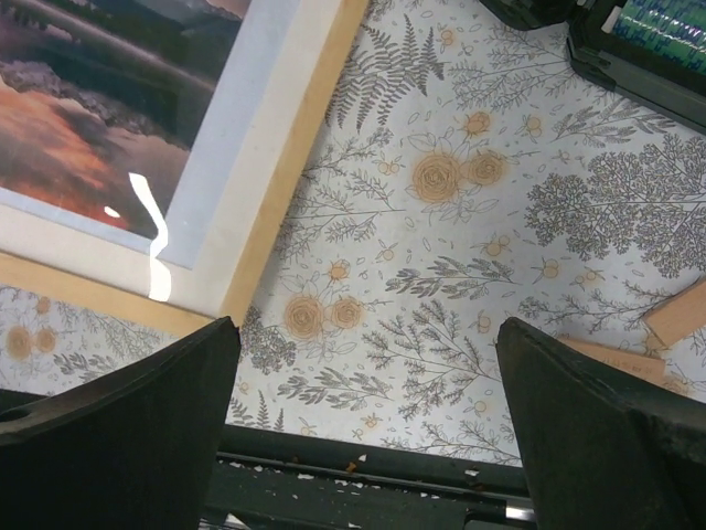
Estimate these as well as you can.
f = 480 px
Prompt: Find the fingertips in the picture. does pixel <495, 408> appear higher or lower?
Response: lower

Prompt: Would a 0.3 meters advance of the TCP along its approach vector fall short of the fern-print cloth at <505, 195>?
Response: no

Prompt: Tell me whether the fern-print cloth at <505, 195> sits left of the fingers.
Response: no

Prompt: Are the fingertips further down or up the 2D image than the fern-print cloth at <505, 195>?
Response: down

